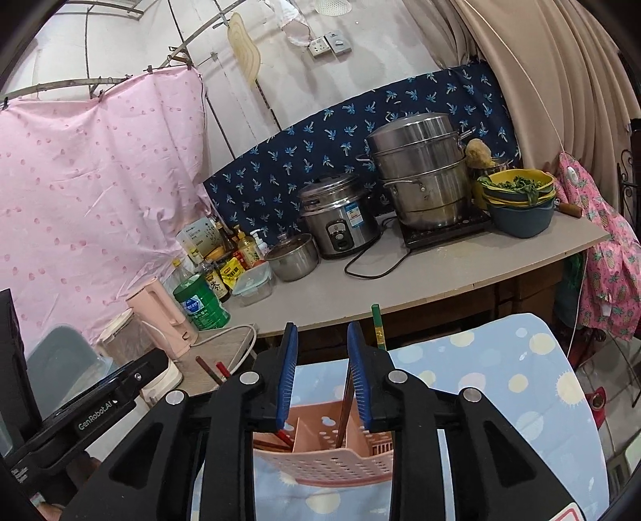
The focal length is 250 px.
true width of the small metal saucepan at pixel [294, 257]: 17 cm.
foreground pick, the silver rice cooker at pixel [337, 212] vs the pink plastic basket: The pink plastic basket.
